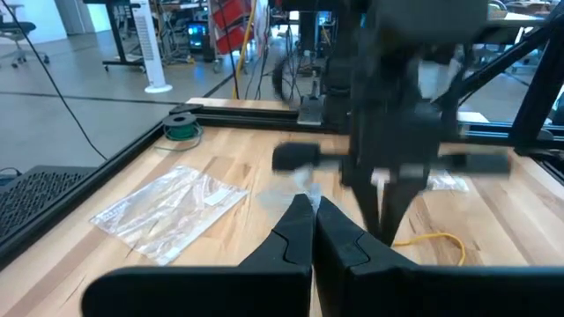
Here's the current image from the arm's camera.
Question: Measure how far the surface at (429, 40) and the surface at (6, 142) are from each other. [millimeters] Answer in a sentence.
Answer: From the surface at (429, 40) to the surface at (6, 142) it is 3058 mm.

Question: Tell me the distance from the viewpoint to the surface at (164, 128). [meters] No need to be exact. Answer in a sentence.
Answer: The camera is separated from the surface at (164, 128) by 0.59 m.

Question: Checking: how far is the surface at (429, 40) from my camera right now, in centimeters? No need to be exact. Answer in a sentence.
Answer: The z-distance from the camera to the surface at (429, 40) is 17 cm.

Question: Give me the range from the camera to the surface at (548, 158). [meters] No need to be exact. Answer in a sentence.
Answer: The surface at (548, 158) appears at a camera distance of 0.53 m.

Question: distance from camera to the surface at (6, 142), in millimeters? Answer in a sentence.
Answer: Seen from the camera, the surface at (6, 142) lies at a depth of 2219 mm.

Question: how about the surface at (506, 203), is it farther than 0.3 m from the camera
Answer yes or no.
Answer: Yes

